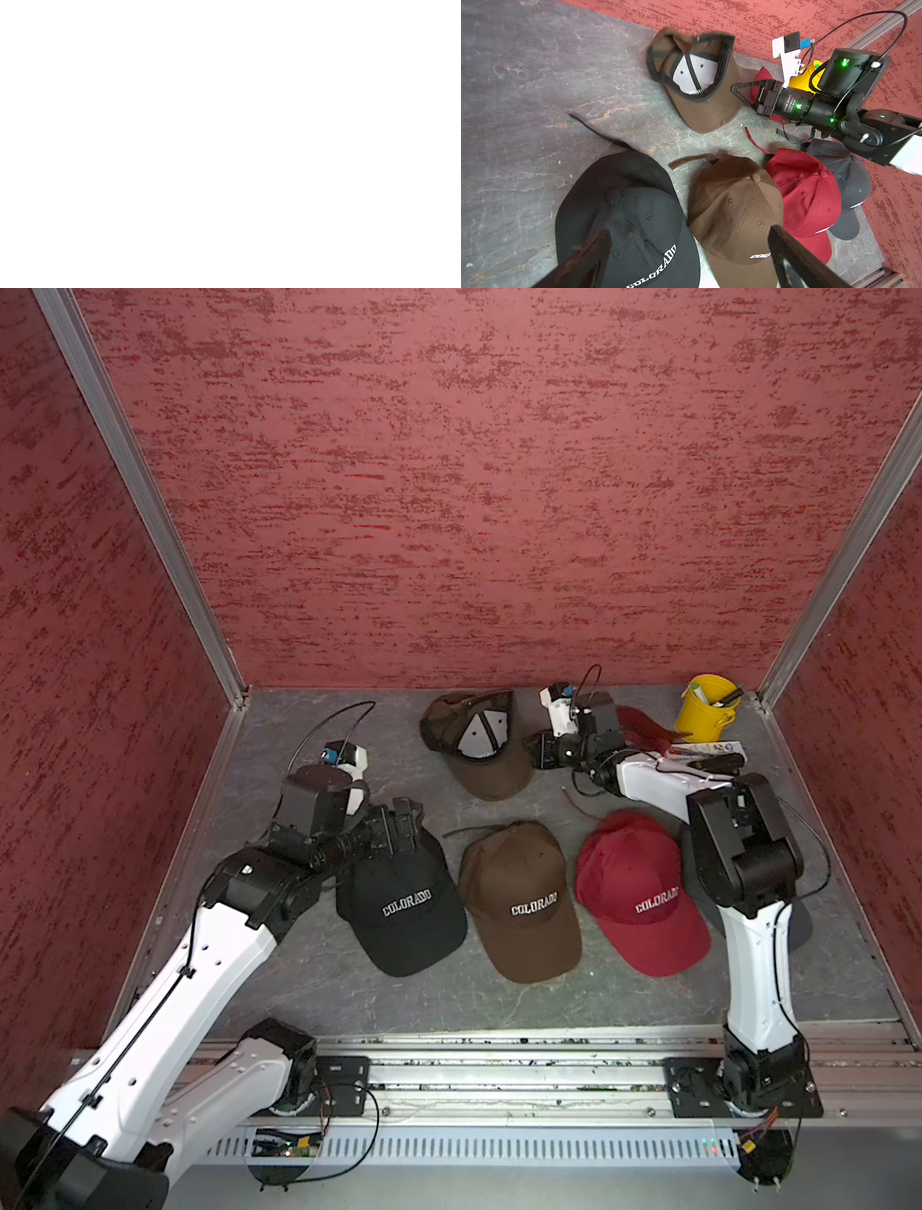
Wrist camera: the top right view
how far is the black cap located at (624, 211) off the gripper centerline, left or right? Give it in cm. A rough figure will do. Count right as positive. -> -8
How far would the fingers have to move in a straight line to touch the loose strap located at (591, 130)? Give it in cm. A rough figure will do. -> 29
